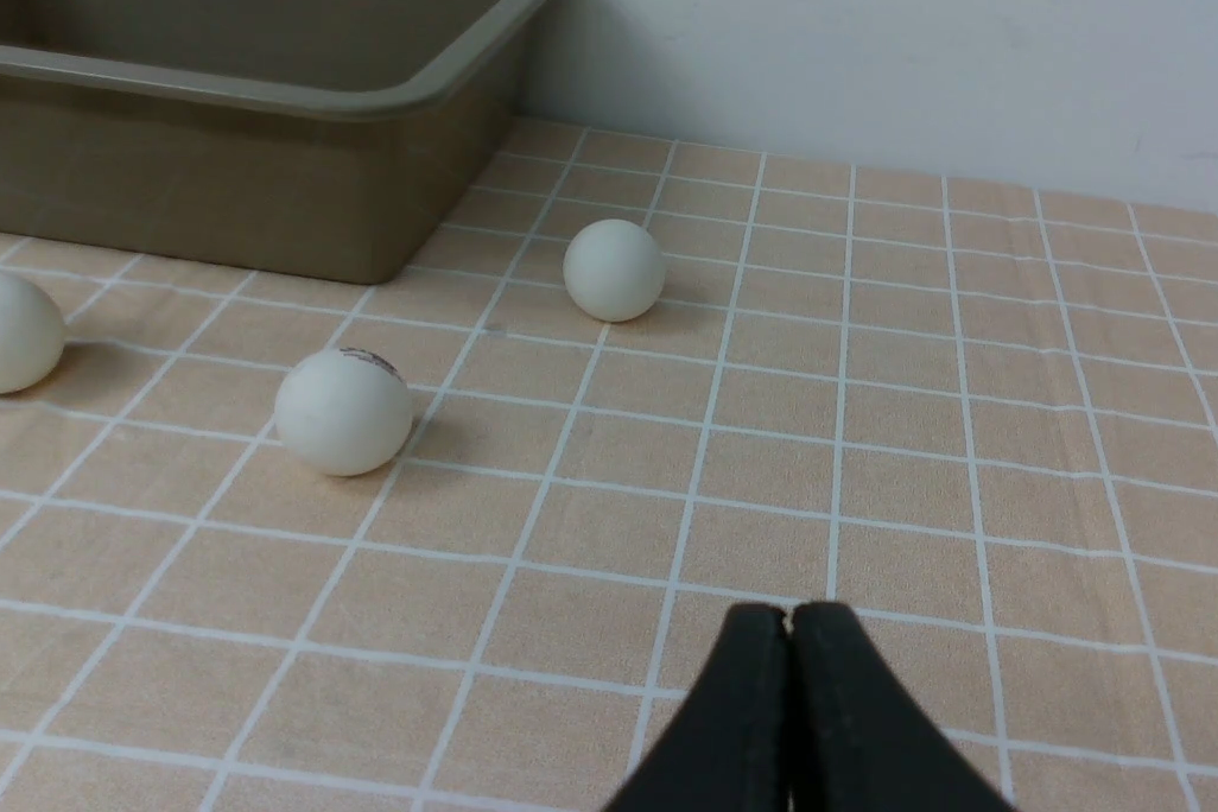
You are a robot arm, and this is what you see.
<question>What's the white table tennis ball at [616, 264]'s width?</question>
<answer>Close to 4.0 centimetres.</answer>
